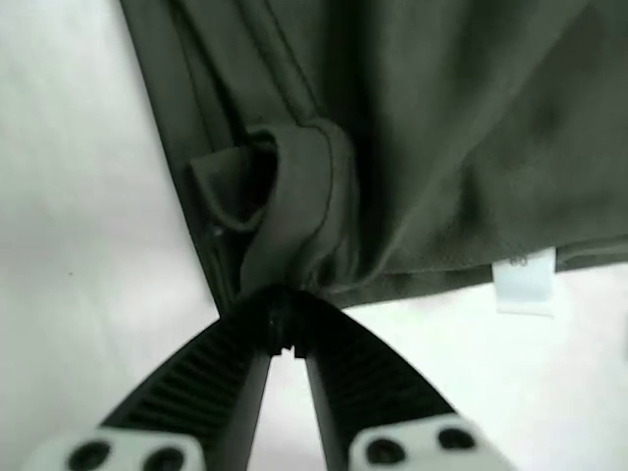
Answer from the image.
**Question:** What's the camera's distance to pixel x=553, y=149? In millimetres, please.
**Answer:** About 120 mm.

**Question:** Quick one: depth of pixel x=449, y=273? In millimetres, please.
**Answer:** About 136 mm.

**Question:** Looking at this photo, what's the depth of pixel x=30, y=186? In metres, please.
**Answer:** It's roughly 0.131 m from the lens.

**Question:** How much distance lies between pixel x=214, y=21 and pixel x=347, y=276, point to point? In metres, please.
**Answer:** The distance is about 0.076 m.

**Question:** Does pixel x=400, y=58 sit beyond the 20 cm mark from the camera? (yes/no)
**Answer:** no

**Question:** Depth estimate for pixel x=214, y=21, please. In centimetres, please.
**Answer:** It's 11.2 cm away.

